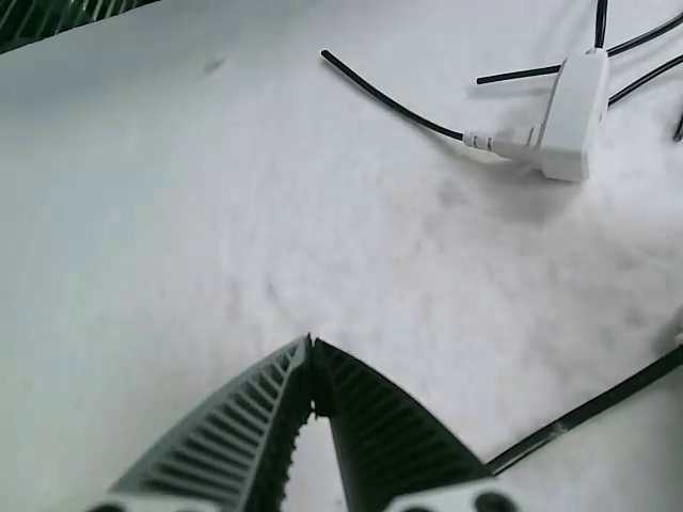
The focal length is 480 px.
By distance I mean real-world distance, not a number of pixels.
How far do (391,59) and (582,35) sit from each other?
107mm

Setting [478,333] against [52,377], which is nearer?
[478,333]

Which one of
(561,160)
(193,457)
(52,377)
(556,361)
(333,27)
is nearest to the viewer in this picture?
(193,457)

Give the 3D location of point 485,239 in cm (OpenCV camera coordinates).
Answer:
(6.6, -0.9, 22.3)

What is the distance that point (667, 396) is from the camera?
0.565 ft

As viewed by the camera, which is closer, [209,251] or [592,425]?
[592,425]

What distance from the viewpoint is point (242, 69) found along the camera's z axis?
344 mm

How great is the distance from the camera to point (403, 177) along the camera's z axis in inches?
10.00

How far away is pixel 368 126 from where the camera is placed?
28.0 cm

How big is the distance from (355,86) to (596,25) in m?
0.135

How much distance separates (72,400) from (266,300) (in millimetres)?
113

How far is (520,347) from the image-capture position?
195mm

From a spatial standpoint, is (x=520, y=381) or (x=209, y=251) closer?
(x=520, y=381)

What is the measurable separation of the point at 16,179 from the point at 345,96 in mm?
258

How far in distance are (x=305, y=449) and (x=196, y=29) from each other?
340mm

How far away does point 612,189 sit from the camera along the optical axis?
0.216m

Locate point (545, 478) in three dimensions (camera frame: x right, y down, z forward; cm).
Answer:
(7.2, 7.8, 17.1)

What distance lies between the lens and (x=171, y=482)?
0.080 m

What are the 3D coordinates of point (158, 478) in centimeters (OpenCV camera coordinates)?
(-3.0, 3.7, 8.0)

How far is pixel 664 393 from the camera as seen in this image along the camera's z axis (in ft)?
0.567

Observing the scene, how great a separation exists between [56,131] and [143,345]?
0.741 feet

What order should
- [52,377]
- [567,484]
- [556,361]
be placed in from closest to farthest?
[567,484] < [556,361] < [52,377]

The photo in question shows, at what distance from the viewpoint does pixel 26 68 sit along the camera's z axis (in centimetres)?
44.9
